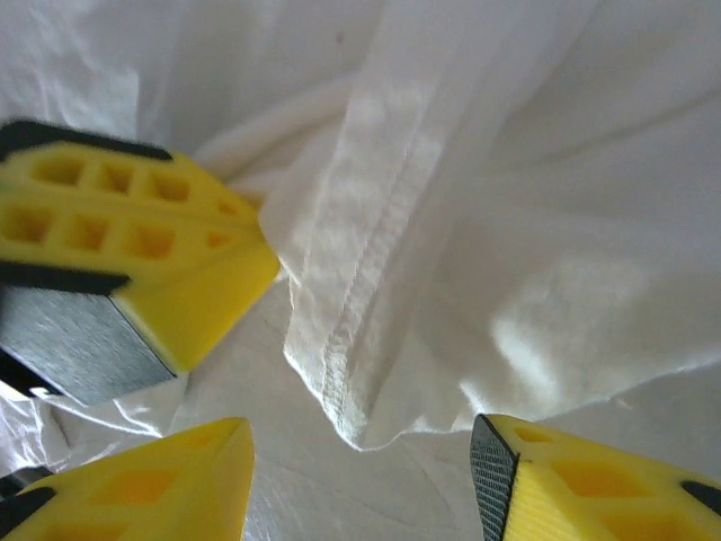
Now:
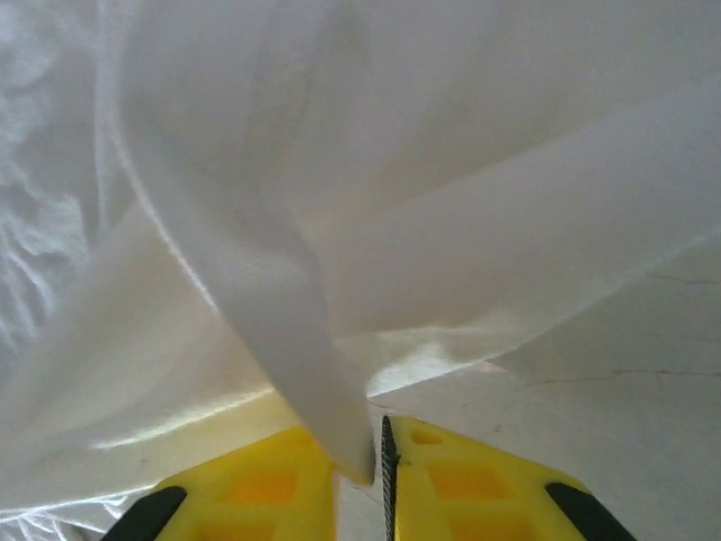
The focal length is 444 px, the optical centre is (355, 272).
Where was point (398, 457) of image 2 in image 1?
on the gripper
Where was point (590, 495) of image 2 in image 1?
on the gripper
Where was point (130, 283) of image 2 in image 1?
hidden
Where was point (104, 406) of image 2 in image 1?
hidden
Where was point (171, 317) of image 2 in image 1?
hidden
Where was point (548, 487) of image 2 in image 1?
on the gripper
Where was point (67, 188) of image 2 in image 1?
[127, 66]
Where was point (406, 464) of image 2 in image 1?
on the gripper
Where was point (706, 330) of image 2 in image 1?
out of view
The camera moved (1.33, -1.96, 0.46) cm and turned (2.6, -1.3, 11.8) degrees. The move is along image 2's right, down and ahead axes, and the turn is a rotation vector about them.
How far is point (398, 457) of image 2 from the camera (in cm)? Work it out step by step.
Same point in image 1: it moves with the camera, so can't triangulate
Depth ≈ 7.2 cm
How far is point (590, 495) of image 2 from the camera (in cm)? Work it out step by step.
Same point in image 1: it moves with the camera, so can't triangulate
Depth ≈ 6.0 cm
